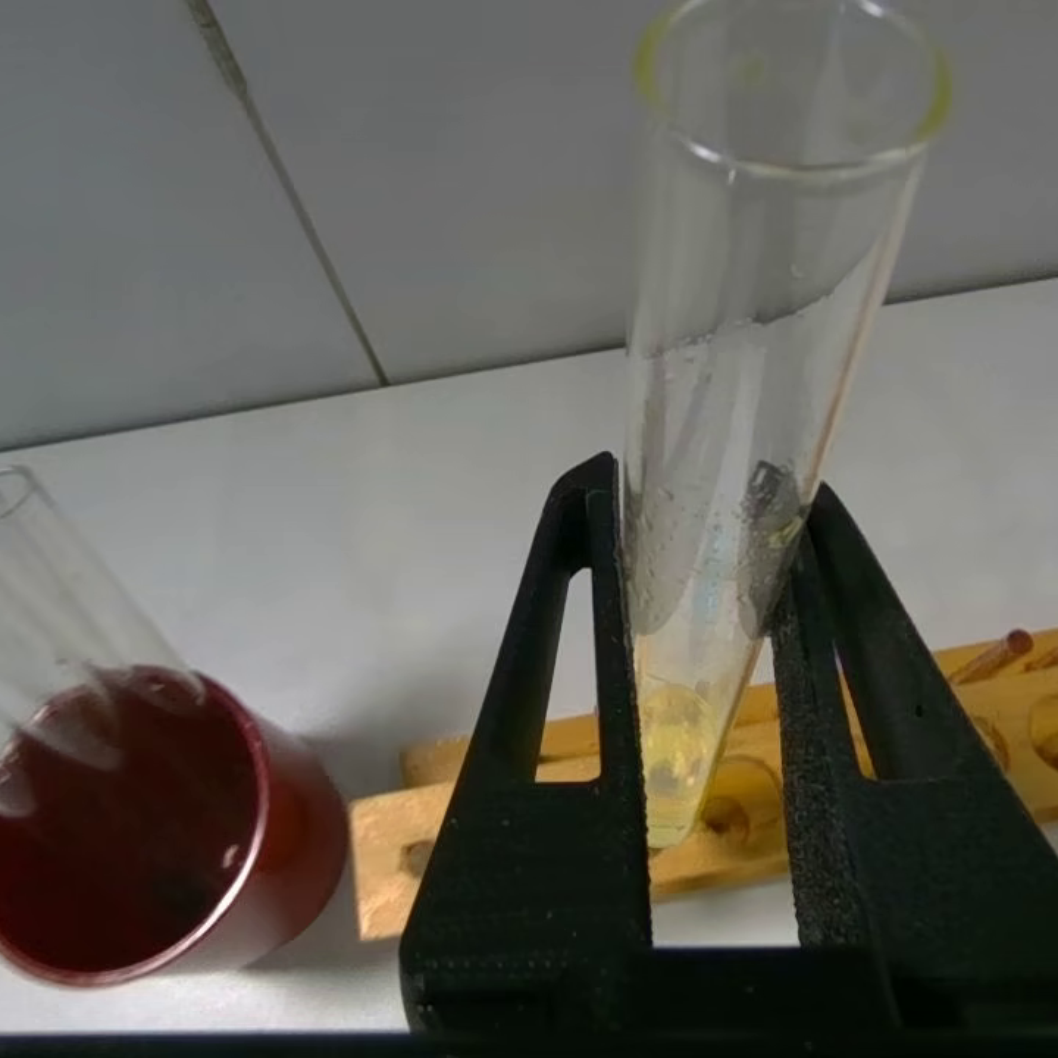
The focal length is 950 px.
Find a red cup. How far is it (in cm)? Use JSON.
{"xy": [162, 872], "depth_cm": 29.6}
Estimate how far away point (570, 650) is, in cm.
35.5
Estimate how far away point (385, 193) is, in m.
0.310
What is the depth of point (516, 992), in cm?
6.8
